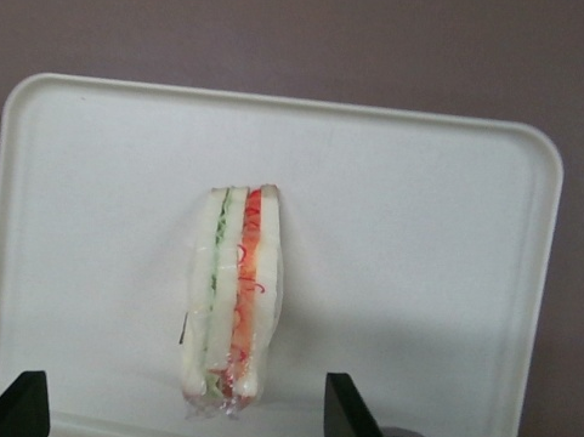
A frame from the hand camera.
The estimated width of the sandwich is 54 millimeters.
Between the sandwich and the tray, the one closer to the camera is the sandwich.
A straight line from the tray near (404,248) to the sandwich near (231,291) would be 133 millimeters long.
